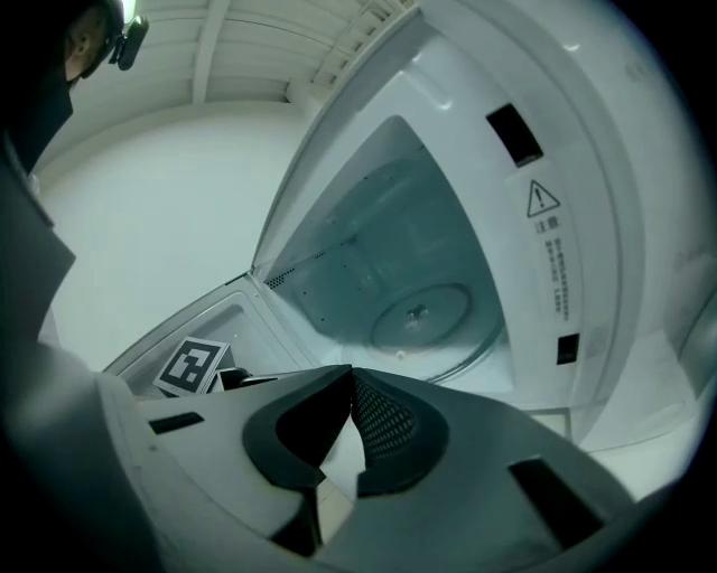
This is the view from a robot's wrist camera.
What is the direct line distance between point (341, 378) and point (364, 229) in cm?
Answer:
32.1 cm
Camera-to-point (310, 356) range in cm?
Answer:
26.3 cm
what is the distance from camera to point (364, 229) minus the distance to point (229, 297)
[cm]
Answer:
14.0 cm
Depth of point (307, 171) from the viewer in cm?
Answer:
9.3 cm
